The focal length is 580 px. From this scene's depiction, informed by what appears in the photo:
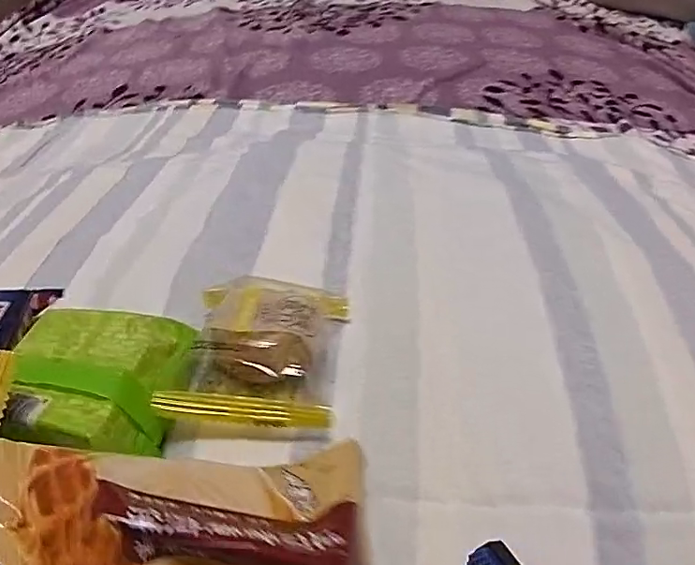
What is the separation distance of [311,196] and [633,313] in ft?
0.582

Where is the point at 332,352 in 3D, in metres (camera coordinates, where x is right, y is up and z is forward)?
(-0.005, -0.026, 0.214)

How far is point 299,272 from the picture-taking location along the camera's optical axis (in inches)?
10.02

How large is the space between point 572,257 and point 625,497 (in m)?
0.135

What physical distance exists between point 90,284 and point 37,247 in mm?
67

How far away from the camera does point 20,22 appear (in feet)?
3.450

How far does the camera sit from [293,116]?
1.845ft

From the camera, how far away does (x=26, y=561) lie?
0.365 ft

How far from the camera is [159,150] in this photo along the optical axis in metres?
0.501

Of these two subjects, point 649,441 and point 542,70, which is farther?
point 542,70

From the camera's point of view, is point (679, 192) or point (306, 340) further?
point (679, 192)

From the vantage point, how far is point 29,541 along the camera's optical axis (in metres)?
0.115

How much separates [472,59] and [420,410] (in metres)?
0.658

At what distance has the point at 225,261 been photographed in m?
0.264

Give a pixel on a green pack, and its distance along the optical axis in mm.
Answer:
[96, 378], 172 mm

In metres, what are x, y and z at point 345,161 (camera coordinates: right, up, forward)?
(0.000, 0.077, 0.362)

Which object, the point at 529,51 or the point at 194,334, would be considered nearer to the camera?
the point at 194,334

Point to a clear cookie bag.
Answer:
(270, 340)

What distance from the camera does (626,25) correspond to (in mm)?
914
